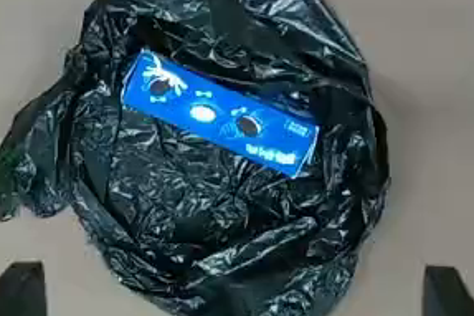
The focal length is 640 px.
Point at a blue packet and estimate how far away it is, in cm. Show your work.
Position in the image: (278, 139)
Opposite edges: (129, 73), (311, 153)
Size in the image = √((311 - 129)² + (153 - 73)²) = 199 px
Physical size ≈ 17.9 cm
Depth = focal length × physical size / size in the image = 640 × 17.9 / 199 = 57.6 cm
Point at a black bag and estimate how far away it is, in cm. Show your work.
Position in the image: (233, 247)
Opposite edges: (70, 51), (371, 226)
Size in the image = √((371 - 70)² + (226 - 51)²) = 348 px
Physical size ≈ 33.1 cm
Depth = focal length × physical size / size in the image = 640 × 33.1 / 348 = 60.9 cm
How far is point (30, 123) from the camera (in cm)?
62.6
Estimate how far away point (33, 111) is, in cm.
61.8
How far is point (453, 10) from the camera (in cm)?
61.8
